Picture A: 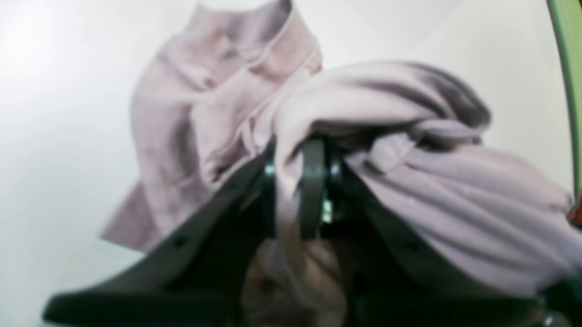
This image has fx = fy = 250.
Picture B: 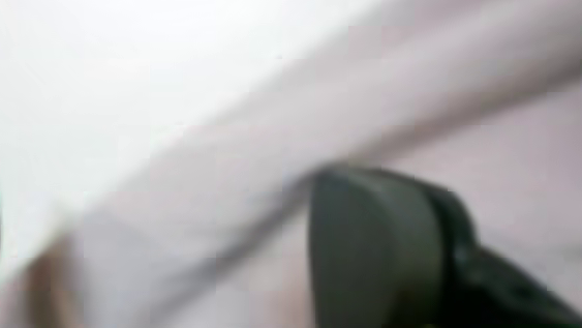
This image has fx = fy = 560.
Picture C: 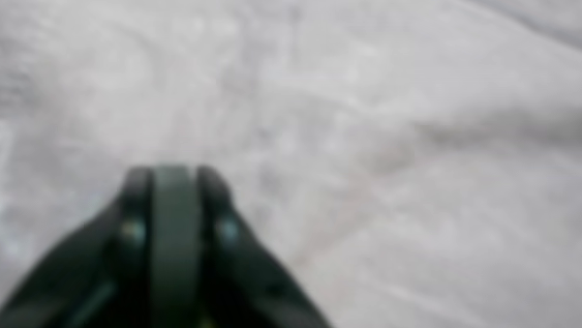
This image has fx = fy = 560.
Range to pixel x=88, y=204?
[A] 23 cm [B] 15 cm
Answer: B
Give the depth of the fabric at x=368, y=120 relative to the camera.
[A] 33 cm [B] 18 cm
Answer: B
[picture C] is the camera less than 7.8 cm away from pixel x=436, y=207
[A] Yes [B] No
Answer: B
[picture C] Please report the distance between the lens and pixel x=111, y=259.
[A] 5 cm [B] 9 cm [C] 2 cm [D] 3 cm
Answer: B
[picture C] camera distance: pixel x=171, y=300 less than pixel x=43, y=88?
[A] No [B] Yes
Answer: B
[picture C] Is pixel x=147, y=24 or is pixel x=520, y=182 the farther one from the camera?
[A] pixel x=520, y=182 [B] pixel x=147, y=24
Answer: A
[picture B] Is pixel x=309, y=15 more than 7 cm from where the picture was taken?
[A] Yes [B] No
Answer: A
